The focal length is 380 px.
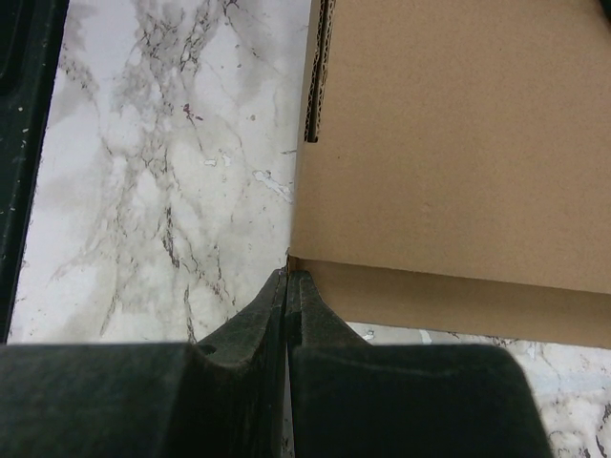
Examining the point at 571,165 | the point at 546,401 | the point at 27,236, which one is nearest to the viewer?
the point at 571,165

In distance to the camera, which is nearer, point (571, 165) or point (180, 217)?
point (571, 165)

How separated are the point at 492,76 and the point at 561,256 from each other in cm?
6.6

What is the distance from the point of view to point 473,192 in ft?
0.419

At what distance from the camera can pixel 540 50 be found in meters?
0.127

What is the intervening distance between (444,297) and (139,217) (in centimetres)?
14.2

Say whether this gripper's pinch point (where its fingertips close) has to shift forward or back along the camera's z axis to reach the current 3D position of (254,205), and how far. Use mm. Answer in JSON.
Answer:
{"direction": "forward", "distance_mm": 29}

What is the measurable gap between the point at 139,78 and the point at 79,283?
0.115 meters

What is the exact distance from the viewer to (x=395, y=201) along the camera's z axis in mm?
128

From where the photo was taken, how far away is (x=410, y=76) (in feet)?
0.417

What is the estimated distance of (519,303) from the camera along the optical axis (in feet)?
0.505

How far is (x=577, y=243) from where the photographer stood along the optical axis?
0.128 metres

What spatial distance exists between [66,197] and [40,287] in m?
0.044

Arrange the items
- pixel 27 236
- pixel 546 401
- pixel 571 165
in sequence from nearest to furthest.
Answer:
pixel 571 165 → pixel 546 401 → pixel 27 236

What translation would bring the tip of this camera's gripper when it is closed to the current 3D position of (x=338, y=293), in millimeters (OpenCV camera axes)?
(20, 8, 10)

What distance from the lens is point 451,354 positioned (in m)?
0.034

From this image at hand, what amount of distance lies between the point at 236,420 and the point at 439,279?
12.2 centimetres

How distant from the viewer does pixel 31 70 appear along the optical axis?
20.9cm

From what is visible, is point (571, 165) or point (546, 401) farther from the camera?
point (546, 401)

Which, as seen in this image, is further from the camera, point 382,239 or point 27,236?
point 27,236

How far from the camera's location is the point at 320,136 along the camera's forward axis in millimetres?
127

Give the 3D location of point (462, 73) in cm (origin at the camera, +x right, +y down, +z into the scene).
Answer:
(5.3, -5.4, 12.7)

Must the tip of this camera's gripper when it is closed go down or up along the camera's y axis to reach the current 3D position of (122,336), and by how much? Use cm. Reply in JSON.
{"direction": "down", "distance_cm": 2.6}

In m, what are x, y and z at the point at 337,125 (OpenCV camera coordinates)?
(0.010, -0.036, 0.127)

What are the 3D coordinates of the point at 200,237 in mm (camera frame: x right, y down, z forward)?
(-49, 3, 173)

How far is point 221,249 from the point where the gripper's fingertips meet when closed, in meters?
0.040
